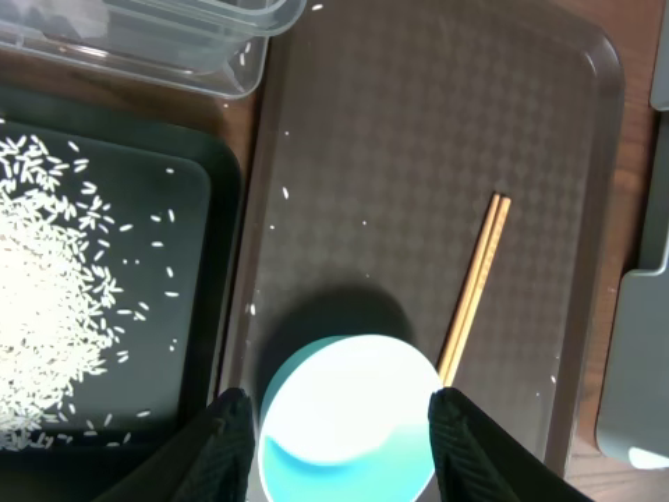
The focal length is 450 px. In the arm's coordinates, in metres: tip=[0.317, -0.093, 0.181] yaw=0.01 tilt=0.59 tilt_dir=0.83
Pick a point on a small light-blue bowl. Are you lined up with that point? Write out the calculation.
Small light-blue bowl: pixel (344, 437)
Going straight down, the gripper lands at: (205, 298)
Offset right in the image ≈ 0.091 m
Offset up in the image ≈ -0.099 m
Image right, in the arm's axes = (cos(yaw), sin(yaw)) = (cos(0.01), sin(0.01)) = (1.000, 0.010)
Image up, in the arm's axes = (-sin(yaw), cos(yaw)) = (-0.010, 1.000)
Move = offset right * image right + offset up * image up = 0.091 * (1.000, 0.010) + (-0.099) * (-0.010, 1.000) = (0.092, -0.098) m
Target = tip + move = (0.317, -0.093) + (0.092, -0.098) = (0.409, -0.191) m
Distance to move = sqrt(0.092^2 + (-0.098)^2) = 0.134 m
Lined up (within 0.02 m)? 0.134 >= 0.02, so no
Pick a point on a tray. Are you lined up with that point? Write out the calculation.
Tray: pixel (443, 102)
Going straight down, the gripper lands at: (205, 298)
Offset right in the image ≈ 0.165 m
Offset up in the image ≈ 0.132 m
Image right, in the arm's axes = (cos(yaw), sin(yaw)) = (cos(0.01), sin(0.01)) = (1.000, 0.010)
Image up, in the arm's axes = (-sin(yaw), cos(yaw)) = (-0.010, 1.000)
Move = offset right * image right + offset up * image up = 0.165 * (1.000, 0.010) + 0.132 * (-0.010, 1.000) = (0.164, 0.134) m
Target = tip + move = (0.317, -0.093) + (0.164, 0.134) = (0.481, 0.041) m
Distance to move = sqrt(0.164^2 + 0.134^2) = 0.212 m
Lined up (within 0.02 m)? 0.212 >= 0.02, so no
